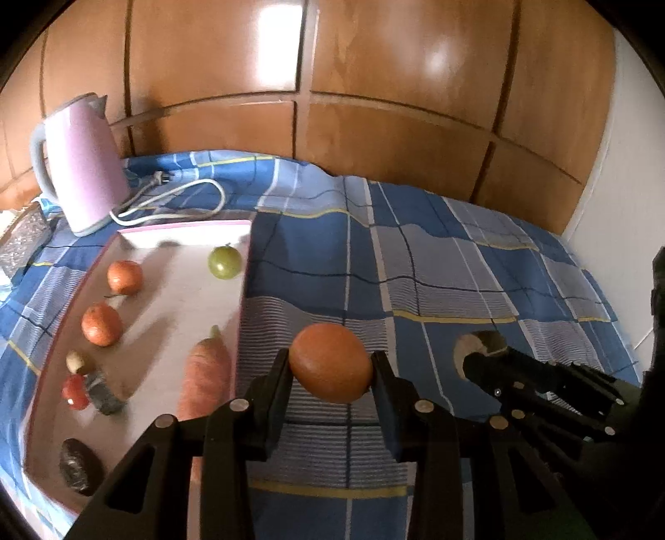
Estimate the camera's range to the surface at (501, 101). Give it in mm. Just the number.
318

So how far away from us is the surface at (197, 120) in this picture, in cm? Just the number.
36.3

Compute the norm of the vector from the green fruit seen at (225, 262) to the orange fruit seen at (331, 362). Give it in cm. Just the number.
16.8

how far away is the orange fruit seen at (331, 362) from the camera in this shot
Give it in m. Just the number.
0.098

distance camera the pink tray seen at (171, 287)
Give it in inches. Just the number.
8.8

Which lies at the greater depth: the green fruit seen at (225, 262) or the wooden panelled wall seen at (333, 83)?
wooden panelled wall

